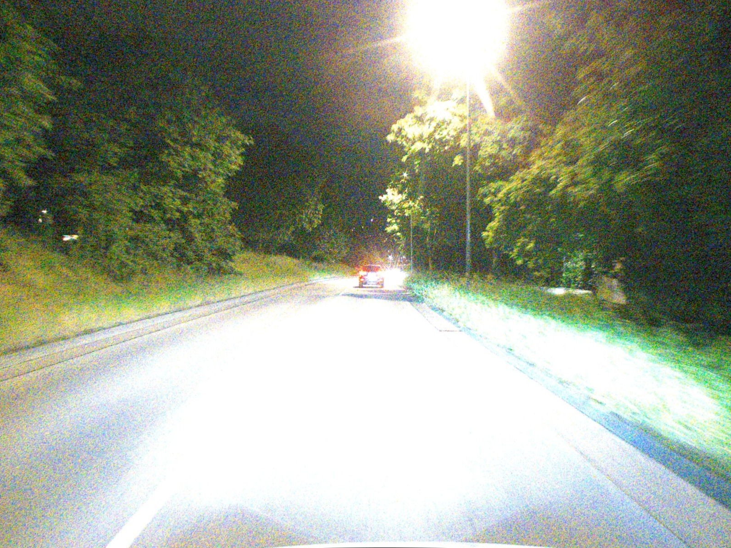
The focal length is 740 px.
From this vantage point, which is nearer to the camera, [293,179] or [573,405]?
[573,405]

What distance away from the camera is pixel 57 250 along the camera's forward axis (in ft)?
70.4

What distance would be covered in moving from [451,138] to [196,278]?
9643 mm

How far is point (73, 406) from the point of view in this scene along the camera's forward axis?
7.79m

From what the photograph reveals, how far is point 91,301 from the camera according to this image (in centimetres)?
1573

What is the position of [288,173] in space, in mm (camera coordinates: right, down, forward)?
(-5575, -6992, 53742)

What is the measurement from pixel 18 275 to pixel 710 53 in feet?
45.1

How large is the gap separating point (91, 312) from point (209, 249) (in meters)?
14.4

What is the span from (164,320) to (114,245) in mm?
3857

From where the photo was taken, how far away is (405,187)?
51074 mm

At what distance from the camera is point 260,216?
52.5m

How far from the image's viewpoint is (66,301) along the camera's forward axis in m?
16.1

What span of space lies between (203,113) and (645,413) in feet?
64.5

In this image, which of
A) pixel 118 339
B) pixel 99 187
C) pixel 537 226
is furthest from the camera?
pixel 99 187

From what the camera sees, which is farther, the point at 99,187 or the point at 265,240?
the point at 265,240

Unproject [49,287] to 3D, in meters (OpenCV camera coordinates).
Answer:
(-6.93, 0.29, 16.36)

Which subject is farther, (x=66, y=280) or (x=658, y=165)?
(x=66, y=280)

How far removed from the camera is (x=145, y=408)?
306 inches

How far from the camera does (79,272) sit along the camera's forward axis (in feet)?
66.0

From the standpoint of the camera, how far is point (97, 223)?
21.8 metres

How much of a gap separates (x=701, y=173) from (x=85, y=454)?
678 centimetres

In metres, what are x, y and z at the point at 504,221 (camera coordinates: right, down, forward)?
(2.64, -0.95, 13.97)

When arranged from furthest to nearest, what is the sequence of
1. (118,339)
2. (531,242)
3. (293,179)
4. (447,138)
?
1. (293,179)
2. (447,138)
3. (531,242)
4. (118,339)
